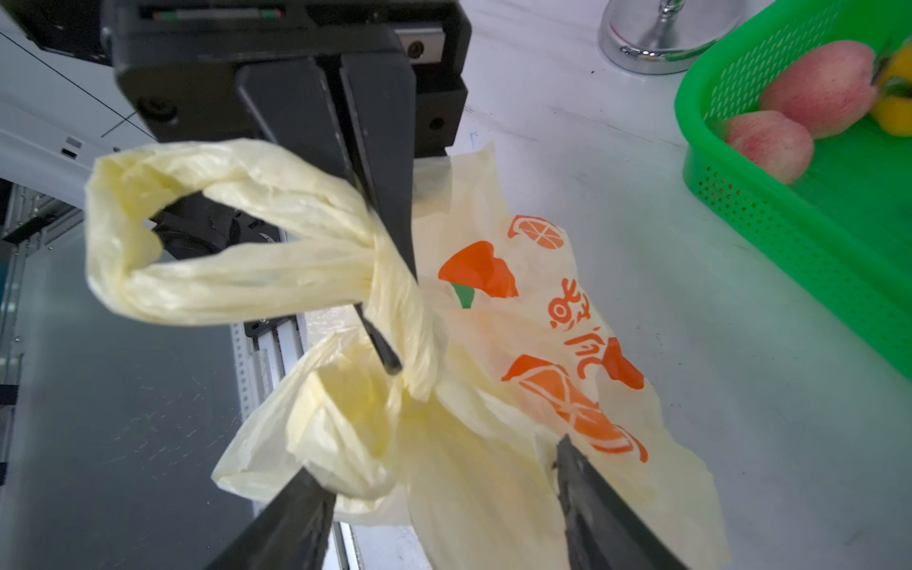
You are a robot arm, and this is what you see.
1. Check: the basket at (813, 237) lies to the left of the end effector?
Nope.
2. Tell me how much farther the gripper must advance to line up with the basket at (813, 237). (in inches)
5.7 inches.
